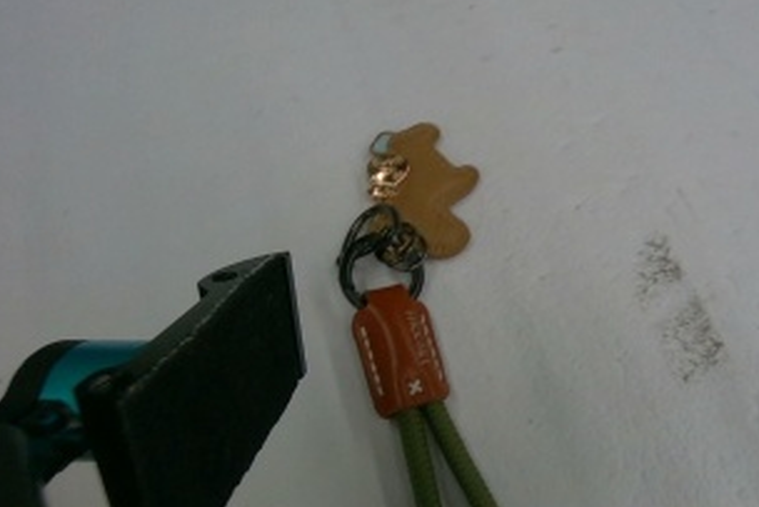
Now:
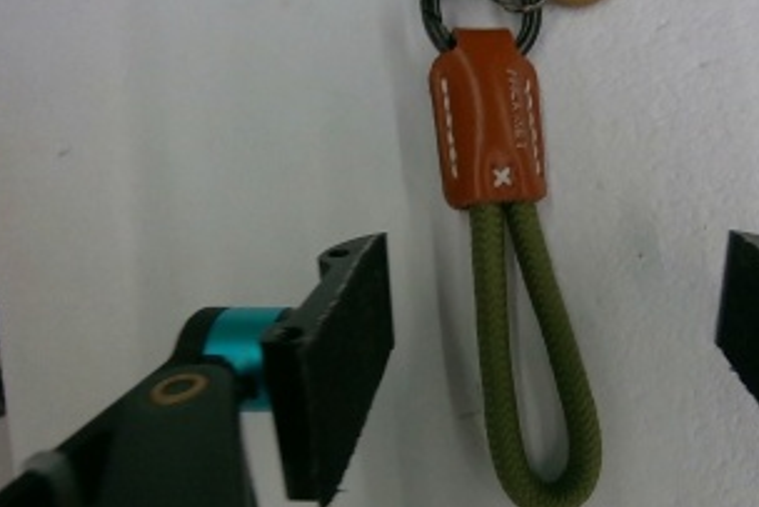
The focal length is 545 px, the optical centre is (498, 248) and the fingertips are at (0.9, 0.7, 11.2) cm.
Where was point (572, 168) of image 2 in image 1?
[467, 369]
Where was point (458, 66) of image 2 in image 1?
[371, 316]
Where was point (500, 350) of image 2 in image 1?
out of view
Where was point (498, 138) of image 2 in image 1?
[407, 360]
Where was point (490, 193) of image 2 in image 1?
[408, 401]
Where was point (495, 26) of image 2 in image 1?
[393, 283]
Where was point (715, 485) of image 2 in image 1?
out of view
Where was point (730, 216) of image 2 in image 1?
[586, 377]
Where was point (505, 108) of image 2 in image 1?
[409, 338]
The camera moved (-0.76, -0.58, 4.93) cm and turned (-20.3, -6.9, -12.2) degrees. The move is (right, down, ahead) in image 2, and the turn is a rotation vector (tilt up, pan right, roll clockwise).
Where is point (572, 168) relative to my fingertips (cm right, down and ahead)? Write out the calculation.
Same point in image 1: (467, 369)
Lens distortion: small
Corrected for the turn = (467, 369) rotated by (20.3, 6.9, 12.2) degrees = (529, 173)
Shift in x = 529 - 572 = -43 px
Pixels from centre = 529 - 498 = 31 px
Depth = (focal length * move right - pixels from centre * move ahead) / shift = (545 * (-0.76) - 31 * 4.93) / (-43) = (-414.2 - 152.83) / (-43) = -567.03 / (-43) = 13.2 cm
Right of the camera = (x - centre x) * depth / focal length = (572 - 498) * 13.2 / 545 = 1.8 cm
Down from the camera = (y - centre y) * depth / focal length = (168 - 248) * 13.2 / 545 = -1.9 cm
From the fingertips = (right, down, depth) - fingertips = (1.8, -1.9, 13.2) - (0.9, 0.7, 11.2) = (0.9, -2.6, 2.0) cm
Would the fingertips close on that exact spot? no
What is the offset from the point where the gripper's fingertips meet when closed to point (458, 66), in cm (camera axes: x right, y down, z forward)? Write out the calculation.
Same point in image 1: (371, 316)
Lens distortion: small
Corrected for the turn = (371, 316) rotated by (20.3, 6.9, 12.2) degrees = (446, 100)
Shift in y = 100 - 66 = 34 px
Pixels from centre = 100 - 248 = -148 px
Depth = (focal length * move down - pixels from centre * move ahead) / shift = (545 * (-0.58) - (-148) * 4.93) / 34 = (-316.1 - (-729.64)) / 34 = 413.54 / 34 = 12.2 cm
Right of the camera = (x - centre x) * depth / focal length = (458 - 498) * 12.2 / 545 = -0.9 cm
Down from the camera = (y - centre y) * depth / focal length = (66 - 248) * 12.2 / 545 = -4.1 cm
From the fingertips = (right, down, depth) - fingertips = (-0.9, -4.1, 12.2) - (0.9, 0.7, 11.2) = (-1.8, -4.8, 1.0) cm
Would the fingertips close on that exact spot? no
